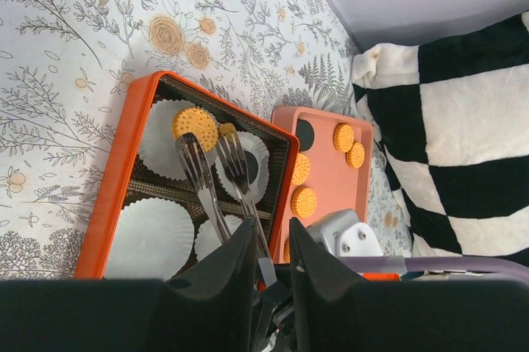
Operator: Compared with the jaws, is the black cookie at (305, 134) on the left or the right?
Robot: Right
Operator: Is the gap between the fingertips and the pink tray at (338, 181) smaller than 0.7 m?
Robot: Yep
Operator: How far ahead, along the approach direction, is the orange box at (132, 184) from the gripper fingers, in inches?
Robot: 4.1 in
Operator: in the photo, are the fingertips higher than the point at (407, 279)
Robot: Yep
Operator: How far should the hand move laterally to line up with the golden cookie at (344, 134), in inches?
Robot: 4.5 in to the right
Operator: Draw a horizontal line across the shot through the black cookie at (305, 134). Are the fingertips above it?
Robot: Nope
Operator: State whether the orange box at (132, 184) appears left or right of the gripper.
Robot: Left
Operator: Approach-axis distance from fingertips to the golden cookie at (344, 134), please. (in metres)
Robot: 0.323 m
